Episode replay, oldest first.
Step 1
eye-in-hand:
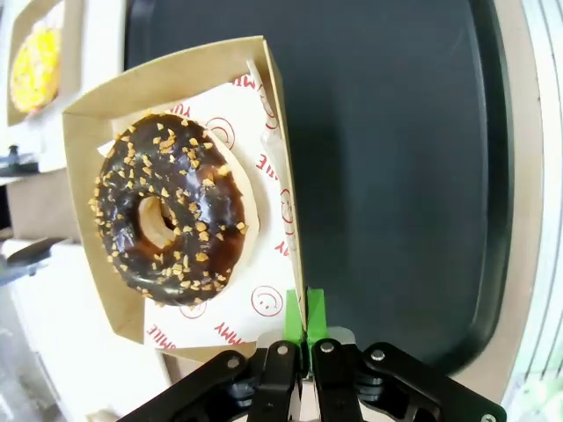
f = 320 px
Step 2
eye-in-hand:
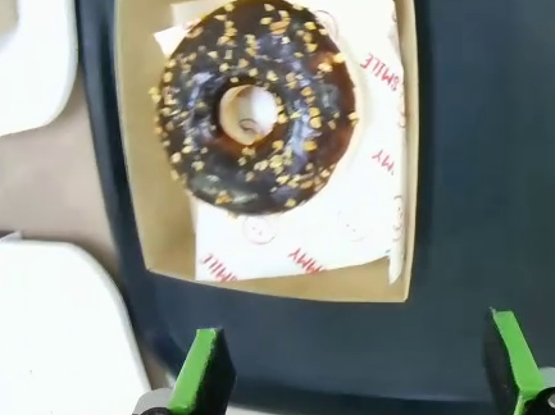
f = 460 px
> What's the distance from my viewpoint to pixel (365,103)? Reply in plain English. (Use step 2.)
That's 18.5cm.
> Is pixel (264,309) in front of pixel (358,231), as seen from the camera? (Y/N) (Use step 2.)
N.
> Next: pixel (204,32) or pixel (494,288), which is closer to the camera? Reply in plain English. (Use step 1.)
Looks like pixel (494,288).
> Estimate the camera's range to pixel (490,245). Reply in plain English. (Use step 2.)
Depth: 19.2cm.
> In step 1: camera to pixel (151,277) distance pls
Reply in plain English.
Looks like 13.4cm.
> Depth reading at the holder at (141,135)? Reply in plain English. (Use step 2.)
About 21.6cm.
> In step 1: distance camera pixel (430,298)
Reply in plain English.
I'd say 19.2cm.
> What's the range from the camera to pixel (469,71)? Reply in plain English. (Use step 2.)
17.6cm.
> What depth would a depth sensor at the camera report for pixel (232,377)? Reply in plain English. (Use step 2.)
That's 15.0cm.
